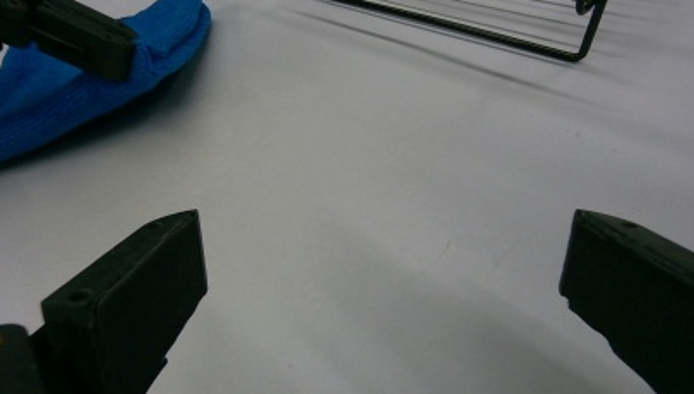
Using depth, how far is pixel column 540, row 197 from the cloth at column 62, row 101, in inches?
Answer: The segment joining pixel column 540, row 197 and the cloth at column 62, row 101 has a length of 10.2 in.
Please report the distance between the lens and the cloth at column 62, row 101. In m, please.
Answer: The camera sees the cloth at column 62, row 101 at a depth of 0.215 m.
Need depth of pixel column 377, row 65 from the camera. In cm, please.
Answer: Along the camera's viewing axis, pixel column 377, row 65 is 22.3 cm out.
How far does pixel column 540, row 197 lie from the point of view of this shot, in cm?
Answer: The estimated depth of pixel column 540, row 197 from the camera is 14.9 cm.
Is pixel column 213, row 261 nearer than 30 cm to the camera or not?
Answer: Yes.
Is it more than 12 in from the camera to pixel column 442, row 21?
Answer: No.
